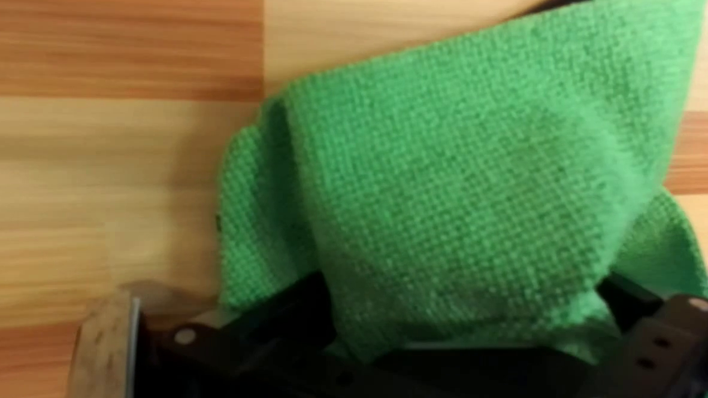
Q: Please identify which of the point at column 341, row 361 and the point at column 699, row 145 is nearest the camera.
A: point at column 341, row 361
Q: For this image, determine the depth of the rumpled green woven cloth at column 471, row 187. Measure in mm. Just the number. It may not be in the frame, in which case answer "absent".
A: 104
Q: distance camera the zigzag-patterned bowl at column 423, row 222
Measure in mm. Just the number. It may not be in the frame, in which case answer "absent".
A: absent
